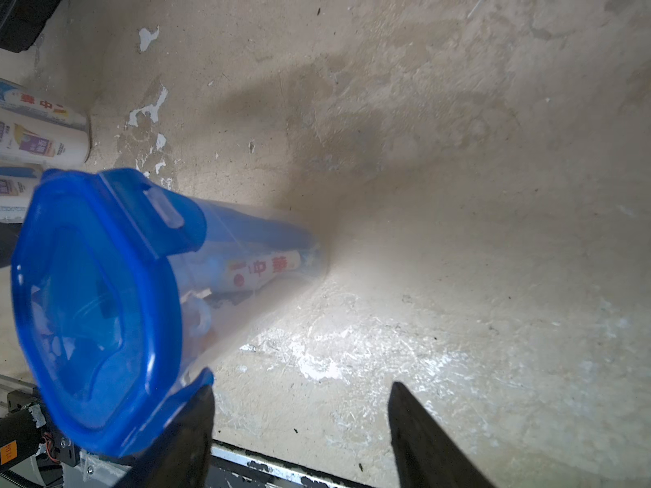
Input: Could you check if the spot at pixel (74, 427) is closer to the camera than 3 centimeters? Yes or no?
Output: No
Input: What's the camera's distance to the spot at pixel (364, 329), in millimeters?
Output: 202
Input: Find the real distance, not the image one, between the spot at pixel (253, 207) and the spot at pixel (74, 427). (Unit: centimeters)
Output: 16.7
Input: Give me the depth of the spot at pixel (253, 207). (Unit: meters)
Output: 0.224
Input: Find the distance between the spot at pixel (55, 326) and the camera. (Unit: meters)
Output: 0.089
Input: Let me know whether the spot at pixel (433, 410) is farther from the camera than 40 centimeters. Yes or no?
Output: No
